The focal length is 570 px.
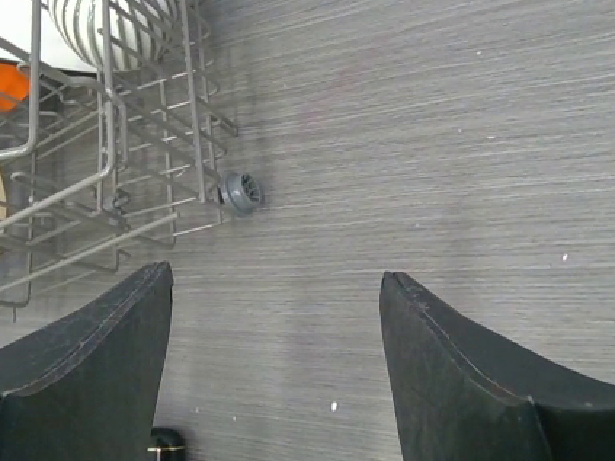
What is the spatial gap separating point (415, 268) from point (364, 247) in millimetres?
39

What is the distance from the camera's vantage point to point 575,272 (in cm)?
33.6

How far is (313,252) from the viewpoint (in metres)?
0.42

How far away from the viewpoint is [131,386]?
112 mm

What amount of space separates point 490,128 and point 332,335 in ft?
0.57

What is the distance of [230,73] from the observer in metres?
0.50

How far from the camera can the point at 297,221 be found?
0.43m

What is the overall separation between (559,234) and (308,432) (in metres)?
0.20

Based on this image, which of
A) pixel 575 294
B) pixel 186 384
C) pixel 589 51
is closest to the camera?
pixel 575 294

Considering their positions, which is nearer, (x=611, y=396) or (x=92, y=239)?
(x=611, y=396)

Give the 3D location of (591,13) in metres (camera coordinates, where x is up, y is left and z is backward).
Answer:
(0.143, -0.187, -0.378)

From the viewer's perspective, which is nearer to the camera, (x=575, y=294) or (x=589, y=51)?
(x=575, y=294)

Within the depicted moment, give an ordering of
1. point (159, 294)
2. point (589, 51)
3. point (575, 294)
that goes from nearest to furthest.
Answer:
point (159, 294)
point (575, 294)
point (589, 51)

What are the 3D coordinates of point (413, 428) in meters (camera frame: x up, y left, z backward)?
(-0.039, -0.021, -0.115)

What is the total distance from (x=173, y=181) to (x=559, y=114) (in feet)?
0.94

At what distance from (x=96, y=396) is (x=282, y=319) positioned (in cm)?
32.5

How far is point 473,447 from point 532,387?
12 millimetres

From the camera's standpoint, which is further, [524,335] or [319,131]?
[319,131]

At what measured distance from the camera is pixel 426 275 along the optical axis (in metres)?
0.38

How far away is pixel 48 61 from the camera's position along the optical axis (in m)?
0.48

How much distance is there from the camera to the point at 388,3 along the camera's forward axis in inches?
17.35

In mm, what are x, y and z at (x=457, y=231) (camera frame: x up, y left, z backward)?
(-1, -97, -373)

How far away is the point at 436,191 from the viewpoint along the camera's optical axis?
0.39m
